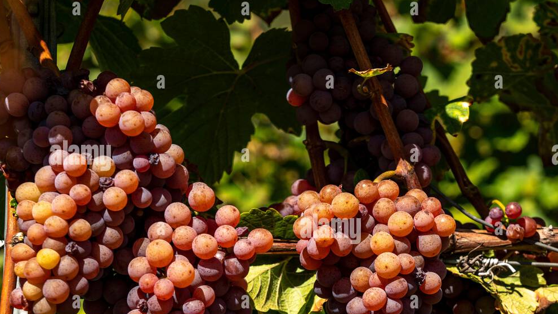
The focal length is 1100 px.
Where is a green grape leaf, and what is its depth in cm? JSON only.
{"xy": [216, 88], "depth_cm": 79.4}
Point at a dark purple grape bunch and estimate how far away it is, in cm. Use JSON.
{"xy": [353, 98], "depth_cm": 69.2}
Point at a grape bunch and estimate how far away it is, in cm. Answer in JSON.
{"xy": [376, 279], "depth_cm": 62.4}
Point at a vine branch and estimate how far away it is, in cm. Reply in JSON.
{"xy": [501, 243], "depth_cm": 69.8}
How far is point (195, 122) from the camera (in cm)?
78.9
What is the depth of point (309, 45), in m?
0.691
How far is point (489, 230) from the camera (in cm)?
71.4
